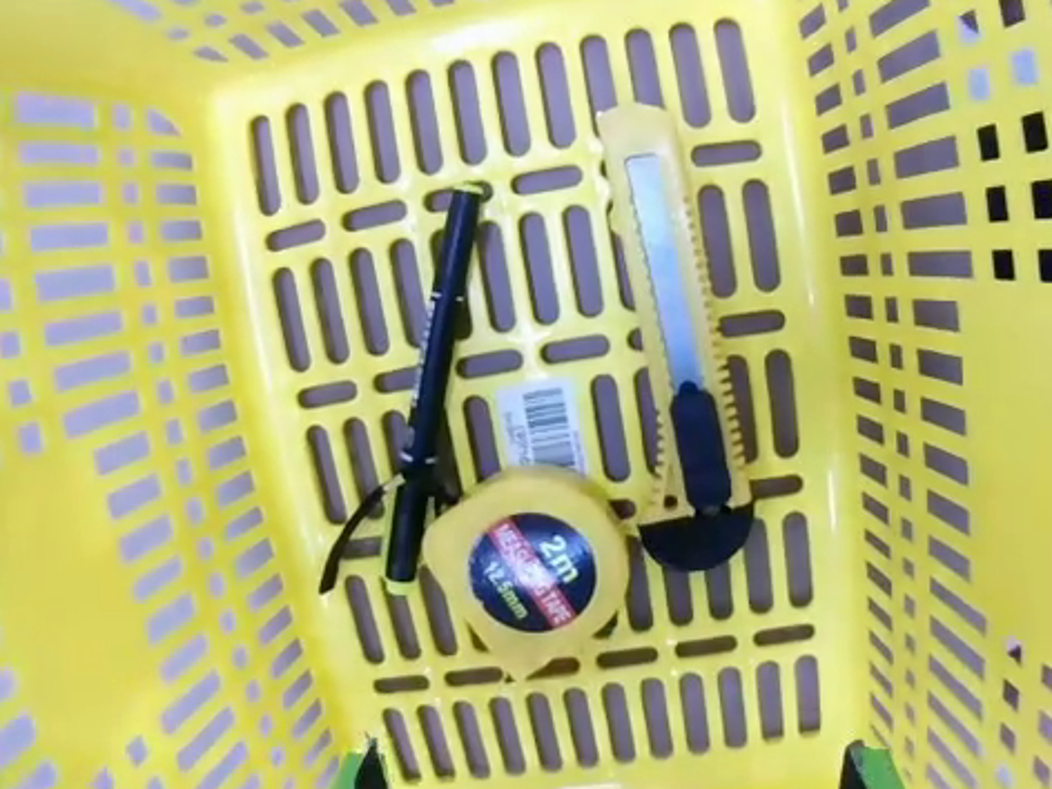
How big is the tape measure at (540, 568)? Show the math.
Real size ≈ 5.8 cm
Edge pixels: (477, 488), (591, 633)
Size in the image = sqrt((591 - 477)^2 + (633 - 488)^2) = 184 px
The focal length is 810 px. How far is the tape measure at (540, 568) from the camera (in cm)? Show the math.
Distance from the camera = focal length * real size / size in the image = 810 * 5.8 / 184 = 25.5 cm
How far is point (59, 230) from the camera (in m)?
0.162
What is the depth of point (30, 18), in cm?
13.0
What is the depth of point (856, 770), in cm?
12.3
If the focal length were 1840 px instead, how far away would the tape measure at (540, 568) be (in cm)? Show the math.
Distance from the camera = focal length * real size / size in the image = 1840 * 5.8 / 184 = 58.0 cm
